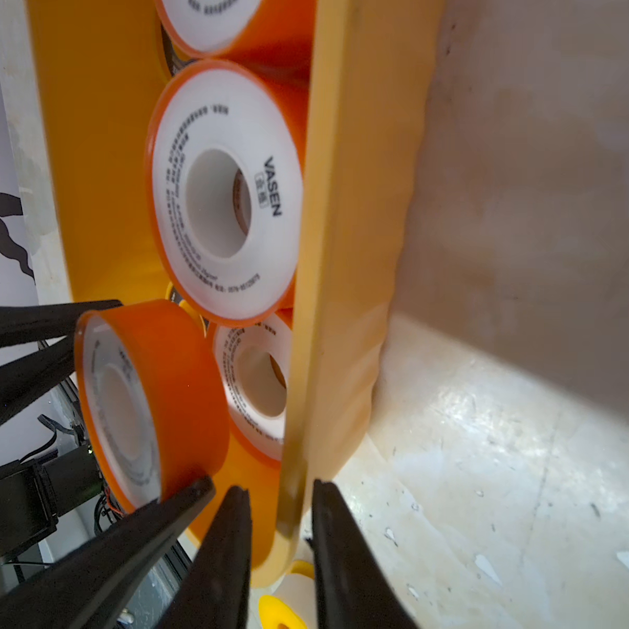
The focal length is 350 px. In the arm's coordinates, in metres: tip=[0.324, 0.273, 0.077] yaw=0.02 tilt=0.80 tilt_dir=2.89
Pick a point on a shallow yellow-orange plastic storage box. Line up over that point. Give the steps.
Shallow yellow-orange plastic storage box: pixel (95, 40)
Going straight down, the gripper lands at: (283, 504)
Gap right in the image ≈ -0.134 m
Gap up in the image ≈ 0.139 m
Image right, in the arm's axes = (cos(yaw), sin(yaw)) = (cos(0.02), sin(0.02)) = (1.000, 0.020)
Image up, in the arm's axes = (-sin(yaw), cos(yaw)) = (-0.020, 1.000)
Move = gap right × image right + gap up × image up = -0.134 × (1.000, 0.020) + 0.139 × (-0.020, 1.000) = (-0.137, 0.136) m
Goal = tip + move = (0.324, 0.273) + (-0.137, 0.136) = (0.187, 0.409) m
Length of the move = √((-0.137)² + 0.136²) = 0.193 m
Already lined up (within 0.02 m)? 0.193 ≥ 0.02, so no
